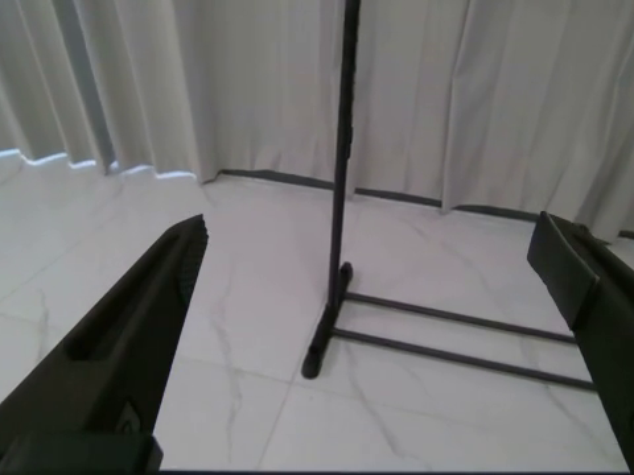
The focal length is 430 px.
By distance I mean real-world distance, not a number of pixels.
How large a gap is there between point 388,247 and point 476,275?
0.286 metres

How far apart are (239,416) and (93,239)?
0.823 meters

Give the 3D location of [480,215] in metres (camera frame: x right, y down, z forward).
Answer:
(0.616, -0.081, 1.595)

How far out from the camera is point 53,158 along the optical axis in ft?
5.995

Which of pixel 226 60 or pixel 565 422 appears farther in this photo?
pixel 226 60

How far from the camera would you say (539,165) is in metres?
1.493

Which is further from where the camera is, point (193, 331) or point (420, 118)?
point (420, 118)

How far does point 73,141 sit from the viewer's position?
1.723 metres

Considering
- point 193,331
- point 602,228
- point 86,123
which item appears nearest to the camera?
point 193,331

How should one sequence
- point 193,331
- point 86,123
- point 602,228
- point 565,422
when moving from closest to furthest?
point 565,422 → point 193,331 → point 602,228 → point 86,123

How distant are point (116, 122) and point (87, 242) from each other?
0.514m

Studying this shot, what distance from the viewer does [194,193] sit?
1655 millimetres

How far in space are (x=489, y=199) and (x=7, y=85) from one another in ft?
6.117

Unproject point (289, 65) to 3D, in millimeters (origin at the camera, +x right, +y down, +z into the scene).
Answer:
(-93, -608, 1521)

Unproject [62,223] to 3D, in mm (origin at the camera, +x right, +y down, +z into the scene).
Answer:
(-840, -46, 1453)

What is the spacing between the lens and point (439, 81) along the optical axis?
1436 millimetres

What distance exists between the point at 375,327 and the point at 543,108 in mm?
947

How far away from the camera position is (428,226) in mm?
1524

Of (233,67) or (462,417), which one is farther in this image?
(233,67)

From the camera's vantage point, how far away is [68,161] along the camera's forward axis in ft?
5.961

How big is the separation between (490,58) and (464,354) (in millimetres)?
945

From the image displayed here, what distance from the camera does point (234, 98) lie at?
5.359 ft

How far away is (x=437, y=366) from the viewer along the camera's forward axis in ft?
3.289
